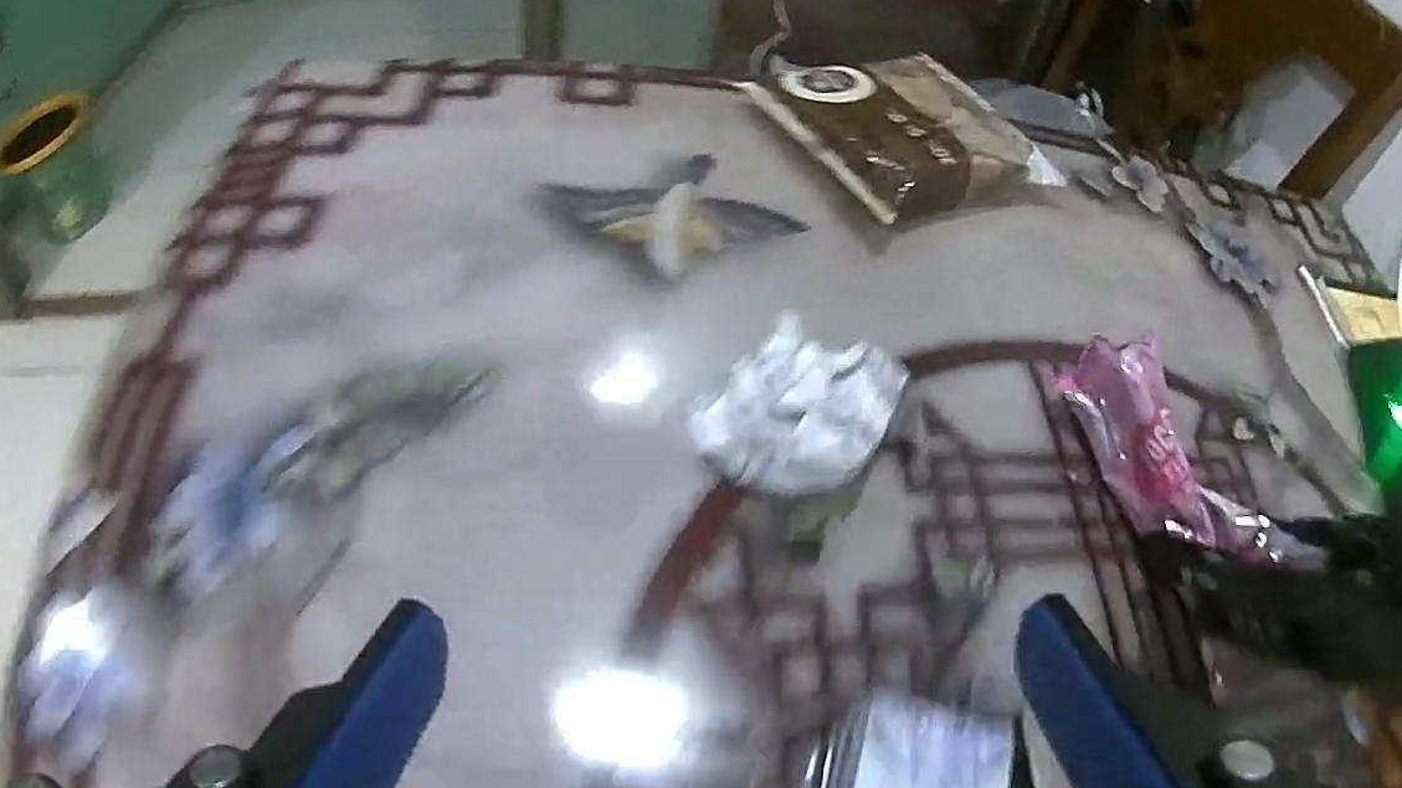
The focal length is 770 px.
**For my lab report, what is the width of the crumpled white paper ball?**
2.3 inches

**Which is the far one, the wrapper or the wooden chair?**
The wooden chair

